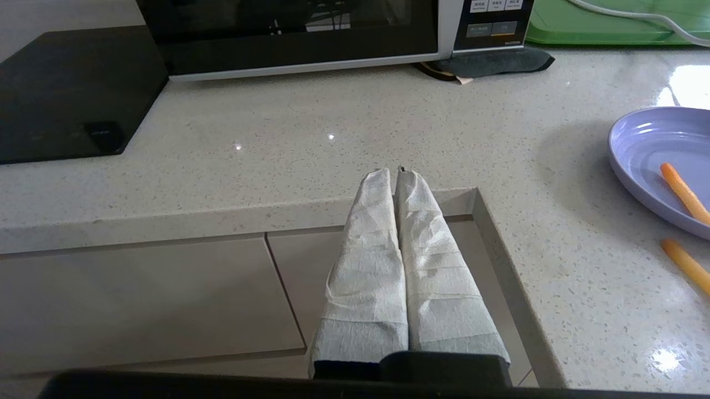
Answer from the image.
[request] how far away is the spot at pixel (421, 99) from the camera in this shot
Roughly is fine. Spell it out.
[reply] Four hundred forty-eight millimetres
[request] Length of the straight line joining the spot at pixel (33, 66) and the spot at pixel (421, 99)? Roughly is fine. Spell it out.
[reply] Five hundred seventy-four millimetres
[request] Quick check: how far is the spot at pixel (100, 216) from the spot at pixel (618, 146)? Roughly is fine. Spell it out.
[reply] Four hundred ninety-one millimetres
